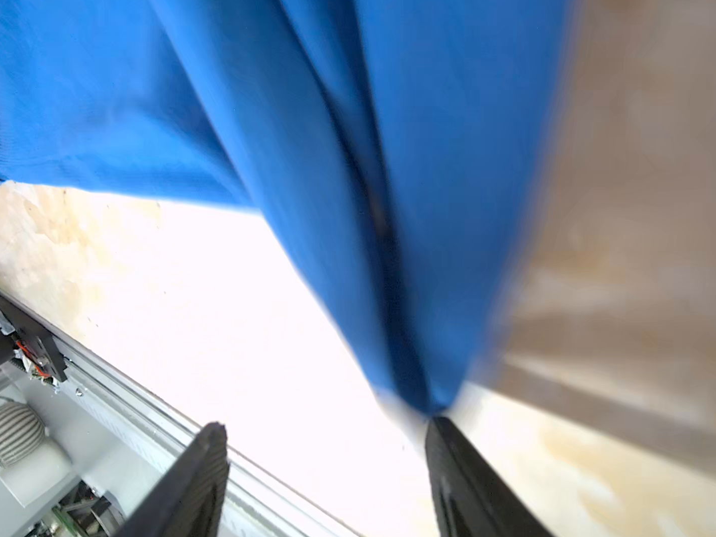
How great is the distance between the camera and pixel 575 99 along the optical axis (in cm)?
6.7

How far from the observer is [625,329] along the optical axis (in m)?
0.083

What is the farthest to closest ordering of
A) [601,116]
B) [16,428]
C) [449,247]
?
[16,428]
[449,247]
[601,116]

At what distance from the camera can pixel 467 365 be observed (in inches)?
4.09

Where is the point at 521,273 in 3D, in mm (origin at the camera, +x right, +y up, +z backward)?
(39, -1, -87)

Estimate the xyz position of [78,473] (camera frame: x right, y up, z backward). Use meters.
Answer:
(-0.588, -0.402, -0.666)

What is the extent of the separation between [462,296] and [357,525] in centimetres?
15.4

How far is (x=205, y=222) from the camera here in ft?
0.430

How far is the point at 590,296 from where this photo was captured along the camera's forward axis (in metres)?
0.083

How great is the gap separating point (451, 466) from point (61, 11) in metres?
0.174

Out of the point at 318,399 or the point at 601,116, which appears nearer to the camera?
the point at 601,116

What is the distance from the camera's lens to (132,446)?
1.122ft

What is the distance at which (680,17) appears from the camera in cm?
5.7

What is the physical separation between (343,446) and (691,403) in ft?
0.393

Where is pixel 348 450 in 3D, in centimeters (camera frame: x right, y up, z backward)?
(-0.5, -7.7, -15.7)

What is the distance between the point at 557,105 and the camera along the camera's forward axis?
0.226 ft

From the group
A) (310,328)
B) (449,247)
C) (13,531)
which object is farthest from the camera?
(13,531)

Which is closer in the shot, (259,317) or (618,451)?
(618,451)

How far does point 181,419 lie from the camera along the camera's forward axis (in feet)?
0.799

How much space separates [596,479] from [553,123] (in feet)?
0.308

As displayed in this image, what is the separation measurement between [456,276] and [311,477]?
149mm

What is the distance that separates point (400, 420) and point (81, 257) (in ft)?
0.716
